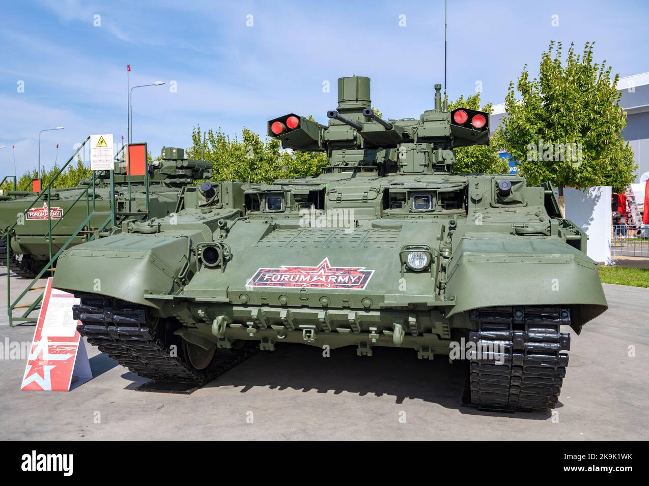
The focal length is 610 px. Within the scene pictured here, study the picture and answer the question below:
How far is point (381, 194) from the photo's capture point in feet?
28.6

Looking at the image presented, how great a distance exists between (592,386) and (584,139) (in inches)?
501

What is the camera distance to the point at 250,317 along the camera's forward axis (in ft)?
22.4

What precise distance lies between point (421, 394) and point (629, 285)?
12.1 metres

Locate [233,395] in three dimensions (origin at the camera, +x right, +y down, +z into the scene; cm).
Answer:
(-116, 194, 782)

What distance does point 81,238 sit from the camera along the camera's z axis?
57.8ft

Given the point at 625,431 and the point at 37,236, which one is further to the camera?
the point at 37,236

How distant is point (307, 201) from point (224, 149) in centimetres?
2236

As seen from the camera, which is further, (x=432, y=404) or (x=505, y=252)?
(x=432, y=404)

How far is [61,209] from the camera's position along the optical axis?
710 inches

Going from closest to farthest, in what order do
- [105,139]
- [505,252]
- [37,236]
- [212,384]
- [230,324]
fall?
[505,252]
[230,324]
[212,384]
[105,139]
[37,236]

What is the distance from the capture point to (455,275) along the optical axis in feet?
19.8

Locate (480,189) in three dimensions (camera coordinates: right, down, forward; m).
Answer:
(2.05, -0.71, 8.09)

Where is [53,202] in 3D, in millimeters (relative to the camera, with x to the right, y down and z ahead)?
(-7981, -1193, 18140)

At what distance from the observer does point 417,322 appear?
6383 mm

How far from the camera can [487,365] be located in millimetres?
6099

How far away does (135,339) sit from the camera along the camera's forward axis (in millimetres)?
6895

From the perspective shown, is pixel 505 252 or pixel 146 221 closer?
pixel 505 252

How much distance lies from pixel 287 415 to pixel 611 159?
58.2ft

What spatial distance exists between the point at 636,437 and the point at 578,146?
14.4 meters

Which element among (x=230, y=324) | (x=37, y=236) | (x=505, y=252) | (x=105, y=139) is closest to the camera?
(x=505, y=252)

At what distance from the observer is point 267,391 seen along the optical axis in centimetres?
795

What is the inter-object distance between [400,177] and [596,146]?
1193cm
